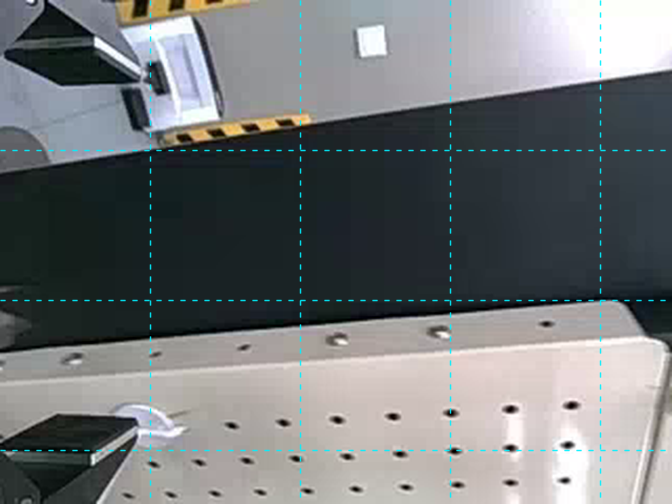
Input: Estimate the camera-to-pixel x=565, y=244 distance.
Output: Around 0.206 metres
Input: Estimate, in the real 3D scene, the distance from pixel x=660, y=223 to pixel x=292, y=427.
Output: Around 0.205 metres
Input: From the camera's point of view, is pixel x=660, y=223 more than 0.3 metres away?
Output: Nope
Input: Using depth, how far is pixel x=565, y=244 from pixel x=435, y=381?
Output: Around 0.089 metres
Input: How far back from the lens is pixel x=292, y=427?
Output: Around 0.244 metres
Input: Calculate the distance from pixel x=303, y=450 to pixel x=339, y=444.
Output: Around 0.021 metres
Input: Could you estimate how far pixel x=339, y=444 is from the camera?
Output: Around 0.246 metres
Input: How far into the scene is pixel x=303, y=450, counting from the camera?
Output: Around 0.251 metres
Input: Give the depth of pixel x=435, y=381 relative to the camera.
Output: Around 0.216 metres
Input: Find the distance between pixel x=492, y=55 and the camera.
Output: Around 1.384 metres
